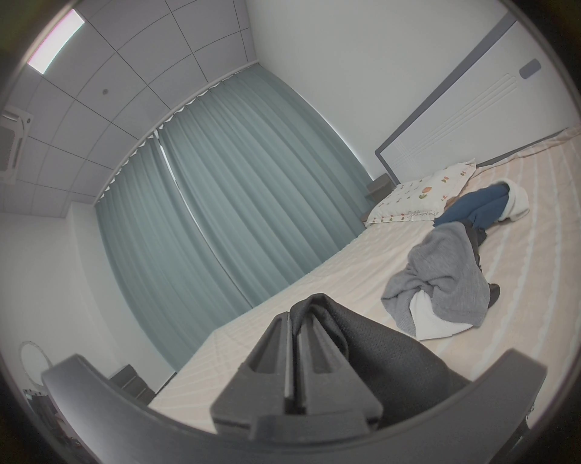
depth from camera for the spot at (213, 128)
1: 6.9 feet
2: 4.8 feet
=> 2: 4.8 feet
What's the range from the camera to the spot at (163, 233)?
1: 4.6 feet
2: 6.9 feet
3: 3.1 feet
4: 10.2 feet
=> 1: 4.6 feet
How far does the camera sit from the spot at (416, 122)?
1: 1.2 feet
2: 2.1 feet
=> 2: 2.1 feet
Please tell me the depth of the spot at (195, 115) as seen from the camera.
1: 4.8 feet
2: 10.0 feet
3: 43.9 feet
4: 21.0 feet
=> 1: 4.8 feet
How far is the spot at (219, 343) from me, looking through this camera?
1: 2.5 feet
2: 1.8 feet
=> 1: 2.5 feet
